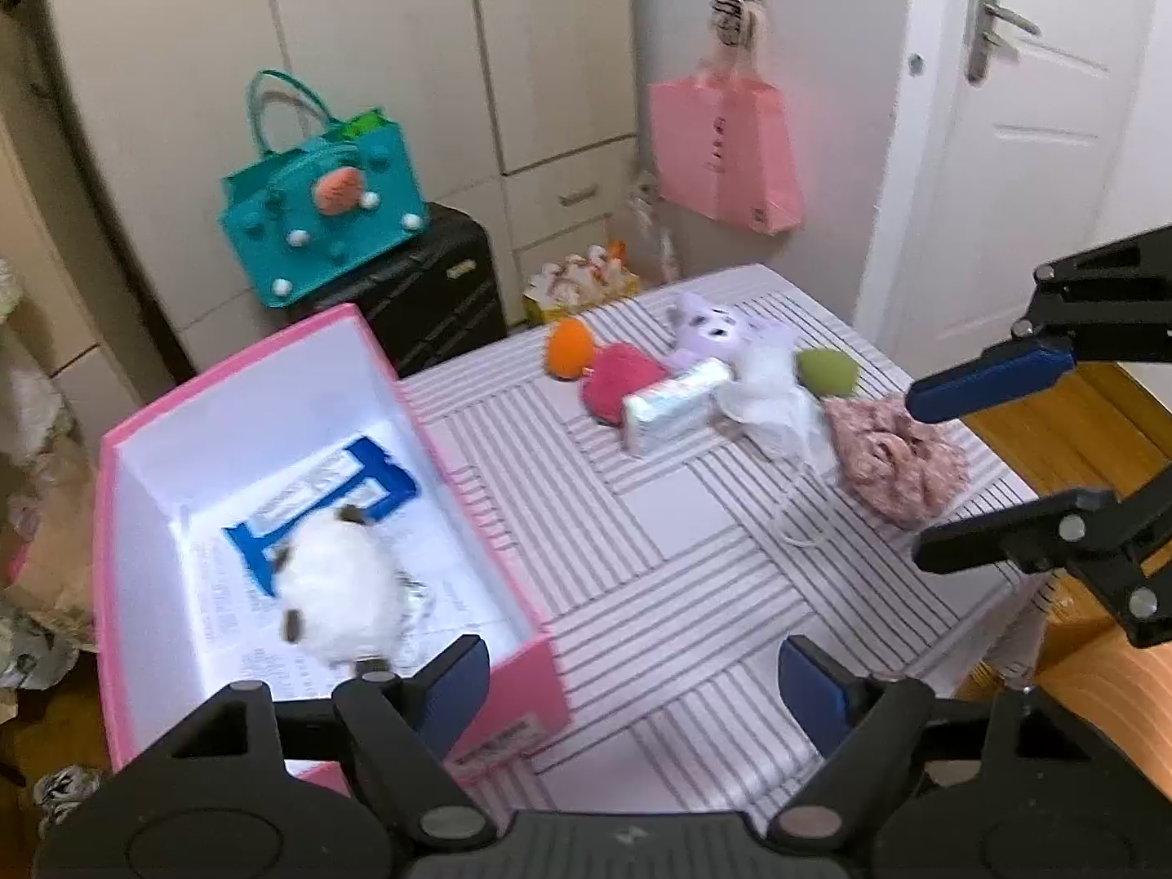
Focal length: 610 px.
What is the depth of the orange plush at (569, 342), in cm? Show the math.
Actual size ≈ 4.7 cm
Edges: (569, 317), (569, 379)
Size in pixels = 379 - 317 = 62 px
Distance from the camera = focal length × actual size / size in pixels = 610 × 4.7 / 62 = 46.2 cm
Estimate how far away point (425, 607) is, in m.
0.341
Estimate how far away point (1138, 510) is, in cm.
10.3
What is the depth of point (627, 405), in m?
0.392
